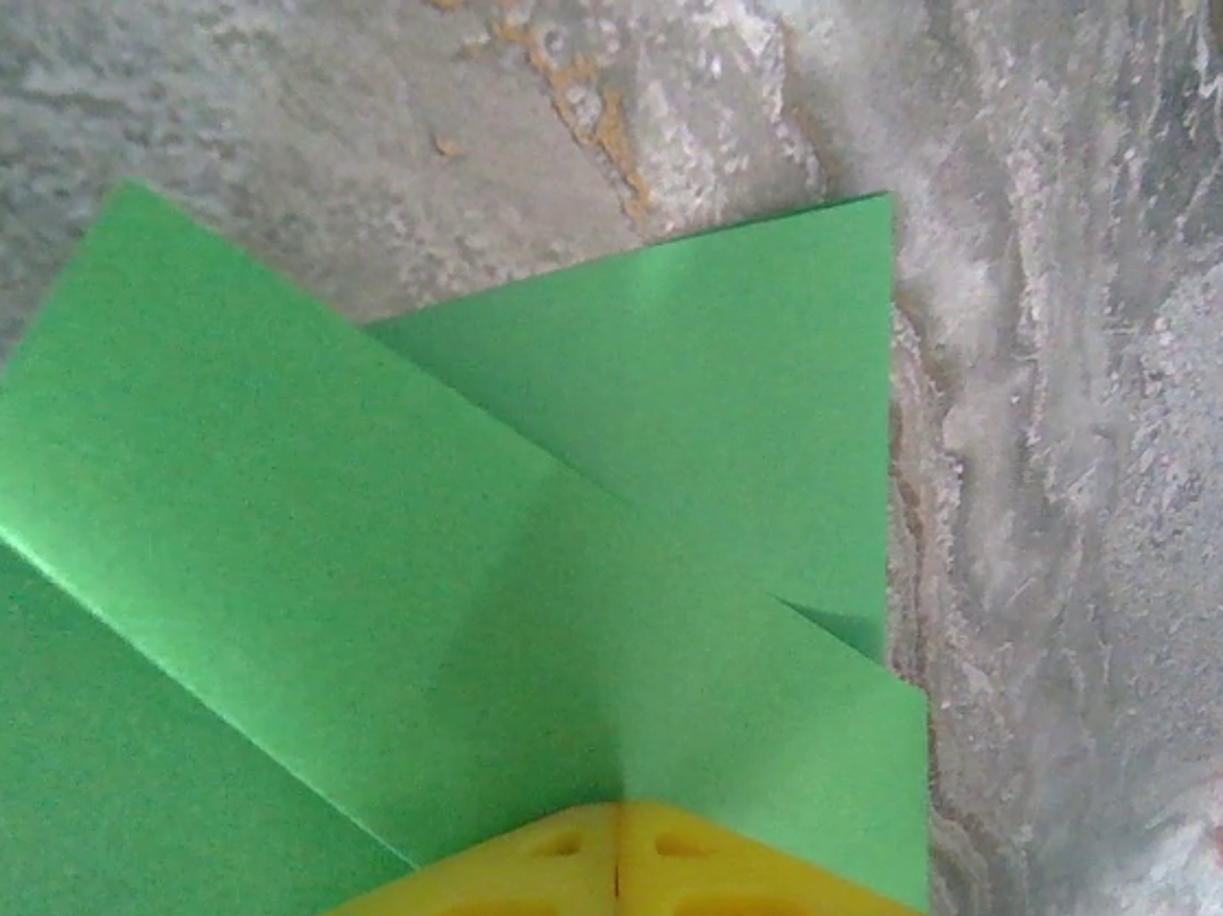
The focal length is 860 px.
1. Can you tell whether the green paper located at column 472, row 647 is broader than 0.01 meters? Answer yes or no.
yes
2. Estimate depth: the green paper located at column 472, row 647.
I'd say 7.0 centimeters.
